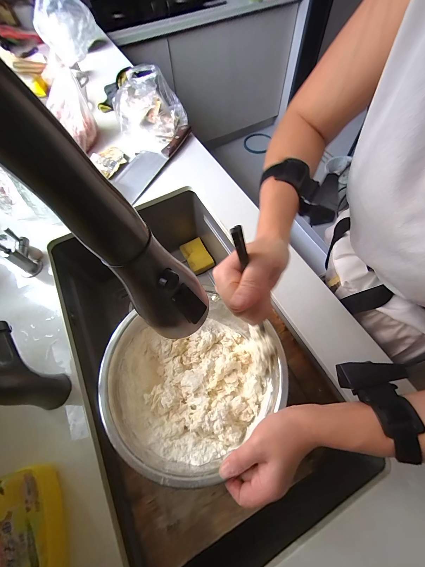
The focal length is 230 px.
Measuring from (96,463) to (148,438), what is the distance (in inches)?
4.57

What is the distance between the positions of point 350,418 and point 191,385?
8.11 inches

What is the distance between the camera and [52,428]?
1.163 feet

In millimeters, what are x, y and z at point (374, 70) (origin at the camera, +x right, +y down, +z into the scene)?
(172, -226, 249)

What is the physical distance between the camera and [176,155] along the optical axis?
1.966 ft

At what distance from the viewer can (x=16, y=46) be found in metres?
0.972

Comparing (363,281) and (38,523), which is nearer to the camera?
(38,523)

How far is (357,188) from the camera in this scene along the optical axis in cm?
26.3

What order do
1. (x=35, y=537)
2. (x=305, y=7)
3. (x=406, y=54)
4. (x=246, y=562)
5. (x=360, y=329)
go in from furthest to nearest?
1. (x=305, y=7)
2. (x=360, y=329)
3. (x=246, y=562)
4. (x=35, y=537)
5. (x=406, y=54)

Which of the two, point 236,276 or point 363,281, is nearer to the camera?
point 236,276

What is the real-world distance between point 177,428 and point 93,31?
2.845 ft

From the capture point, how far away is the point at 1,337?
0.284 meters

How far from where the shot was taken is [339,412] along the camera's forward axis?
0.262 m

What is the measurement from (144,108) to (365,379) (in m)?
0.773

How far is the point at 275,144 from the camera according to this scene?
0.996ft

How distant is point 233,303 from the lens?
0.195 m

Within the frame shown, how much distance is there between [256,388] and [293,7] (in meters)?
2.430

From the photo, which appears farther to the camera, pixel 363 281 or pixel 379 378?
pixel 363 281

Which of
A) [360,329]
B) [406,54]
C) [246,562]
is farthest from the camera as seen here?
[360,329]

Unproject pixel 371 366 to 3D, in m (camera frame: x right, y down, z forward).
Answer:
(0.195, 0.101, 0.287)

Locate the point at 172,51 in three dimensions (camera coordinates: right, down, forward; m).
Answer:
(-0.227, -1.306, 1.323)

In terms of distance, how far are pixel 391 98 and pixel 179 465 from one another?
17.69 inches

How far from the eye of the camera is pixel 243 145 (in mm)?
1914
